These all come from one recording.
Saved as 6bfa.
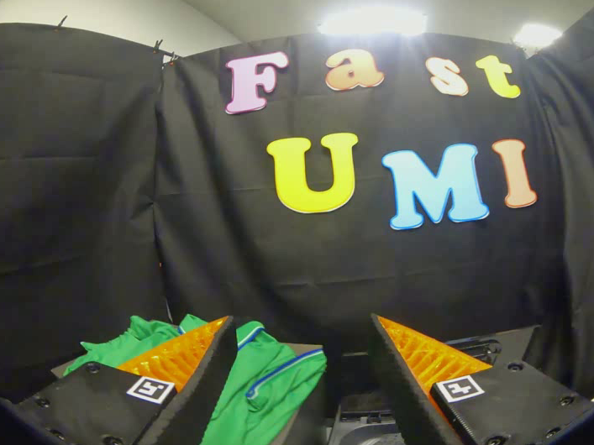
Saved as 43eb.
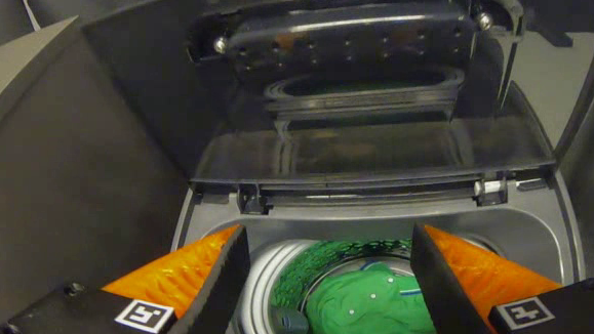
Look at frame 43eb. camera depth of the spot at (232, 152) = 11.3 inches
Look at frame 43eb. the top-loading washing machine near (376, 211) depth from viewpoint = 11.3 inches
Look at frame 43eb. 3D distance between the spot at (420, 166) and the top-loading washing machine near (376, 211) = 2.3 inches
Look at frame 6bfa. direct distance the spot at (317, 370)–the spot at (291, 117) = 37.1 inches
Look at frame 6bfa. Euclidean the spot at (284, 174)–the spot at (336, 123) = 11.5 inches
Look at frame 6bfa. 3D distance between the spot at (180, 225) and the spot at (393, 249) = 30.1 inches
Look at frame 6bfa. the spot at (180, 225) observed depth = 37.9 inches
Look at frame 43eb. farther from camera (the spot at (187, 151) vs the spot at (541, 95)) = the spot at (187, 151)
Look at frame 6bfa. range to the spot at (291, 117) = 38.1 inches
